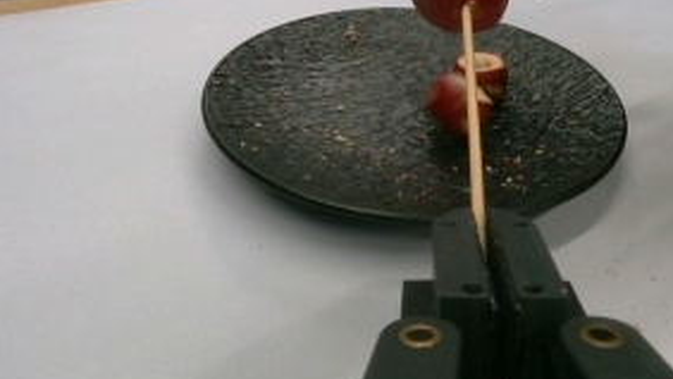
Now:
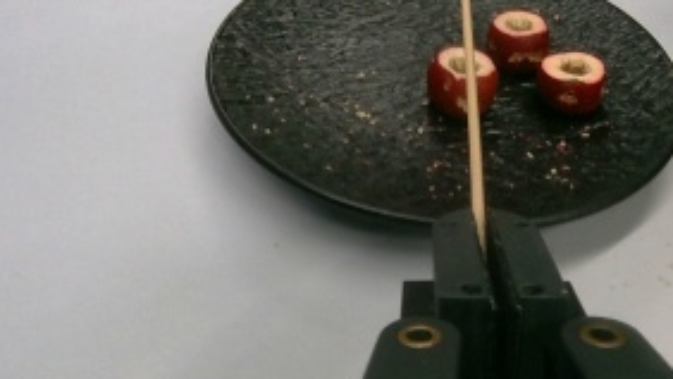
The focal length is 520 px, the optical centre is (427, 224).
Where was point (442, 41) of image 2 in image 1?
[414, 80]
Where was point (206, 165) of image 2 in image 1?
[199, 182]
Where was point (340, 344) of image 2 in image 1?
[314, 325]
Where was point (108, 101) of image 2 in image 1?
[113, 132]
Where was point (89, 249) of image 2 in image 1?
[90, 250]
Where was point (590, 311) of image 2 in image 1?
hidden
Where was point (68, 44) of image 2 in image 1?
[78, 87]
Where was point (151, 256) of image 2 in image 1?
[146, 255]
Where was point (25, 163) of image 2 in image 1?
[35, 182]
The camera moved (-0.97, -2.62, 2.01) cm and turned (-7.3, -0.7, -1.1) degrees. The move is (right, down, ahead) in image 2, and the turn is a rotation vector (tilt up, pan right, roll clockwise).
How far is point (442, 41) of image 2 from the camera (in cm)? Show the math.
Same point in image 1: (414, 80)
Lens distortion: small
With the camera's turn undone = (414, 80) rotated by (7.3, 0.7, 1.1) degrees = (423, 6)
Disparity in y = 6 - 41 = -35 px
Pixels from centre = 6 - 224 = -218 px
Depth = (focal length · move down - pixels from centre · move ahead) / disparity = (520 · (-2.62) - (-218) · 2.01) / (-35) = (-1362.4 - (-438.18)) / (-35) = -924.22 / (-35) = 26.4 cm
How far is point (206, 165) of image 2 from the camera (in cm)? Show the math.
Same point in image 1: (199, 182)
Lens distortion: small
With the camera's turn undone = (199, 182) rotated by (7.3, 0.7, 1.1) degrees = (204, 110)
Disparity in y = 110 - 165 = -55 px
Pixels from centre = 110 - 224 = -114 px
Depth = (focal length · move down - pixels from centre · move ahead) / disparity = (520 · (-2.62) - (-114) · 2.01) / (-55) = (-1362.4 - (-229.14)) / (-55) = -1133.26 / (-55) = 20.6 cm
